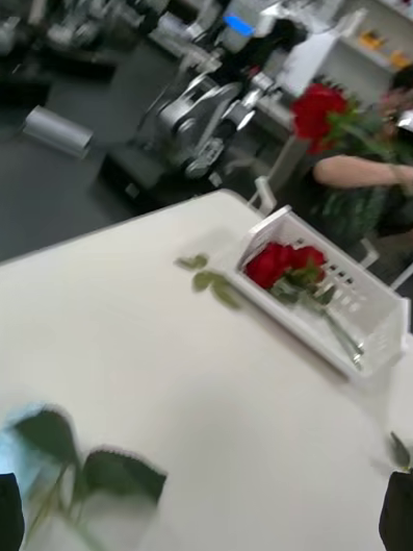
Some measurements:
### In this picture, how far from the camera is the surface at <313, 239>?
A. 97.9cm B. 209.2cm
A

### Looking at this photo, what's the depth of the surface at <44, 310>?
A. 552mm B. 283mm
A

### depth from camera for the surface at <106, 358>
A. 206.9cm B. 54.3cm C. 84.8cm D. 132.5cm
B

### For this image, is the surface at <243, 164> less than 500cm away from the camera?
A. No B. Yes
B

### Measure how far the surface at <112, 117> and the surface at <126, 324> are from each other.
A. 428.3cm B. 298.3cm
B

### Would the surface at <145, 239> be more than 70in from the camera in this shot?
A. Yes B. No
B

